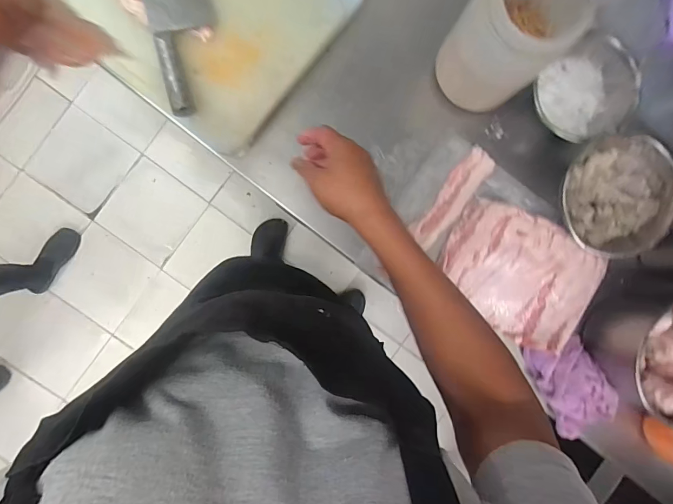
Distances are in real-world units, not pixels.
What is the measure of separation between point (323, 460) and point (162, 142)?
53.32 inches

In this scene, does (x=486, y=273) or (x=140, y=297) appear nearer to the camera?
(x=486, y=273)

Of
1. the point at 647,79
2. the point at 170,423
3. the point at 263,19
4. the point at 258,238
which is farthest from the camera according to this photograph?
the point at 258,238

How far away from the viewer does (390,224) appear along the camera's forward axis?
1.328 feet

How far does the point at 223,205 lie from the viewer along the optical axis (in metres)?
1.36

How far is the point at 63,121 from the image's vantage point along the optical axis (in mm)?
1321

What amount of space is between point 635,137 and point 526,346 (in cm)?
33.6

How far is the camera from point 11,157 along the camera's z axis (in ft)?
4.31

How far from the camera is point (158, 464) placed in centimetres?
18.3

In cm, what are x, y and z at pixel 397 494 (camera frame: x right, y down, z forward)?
(3.2, 12.7, 19.7)

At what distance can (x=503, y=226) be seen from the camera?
1.826 ft

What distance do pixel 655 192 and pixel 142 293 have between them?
1.44 m

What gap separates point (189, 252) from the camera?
1.37 m

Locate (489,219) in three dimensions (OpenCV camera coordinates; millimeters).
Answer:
(228, -48, 559)

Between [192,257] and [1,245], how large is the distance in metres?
0.64

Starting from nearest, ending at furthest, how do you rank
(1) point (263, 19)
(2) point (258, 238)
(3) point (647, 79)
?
(1) point (263, 19) < (3) point (647, 79) < (2) point (258, 238)

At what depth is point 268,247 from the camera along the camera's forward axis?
1299 mm

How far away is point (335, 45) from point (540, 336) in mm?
538

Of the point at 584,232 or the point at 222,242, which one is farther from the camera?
the point at 222,242

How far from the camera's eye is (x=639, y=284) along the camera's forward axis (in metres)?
0.70

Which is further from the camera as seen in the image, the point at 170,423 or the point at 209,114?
the point at 209,114

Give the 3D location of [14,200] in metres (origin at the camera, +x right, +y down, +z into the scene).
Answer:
(-1.131, -0.180, 1.316)

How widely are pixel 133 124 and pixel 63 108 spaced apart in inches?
10.21
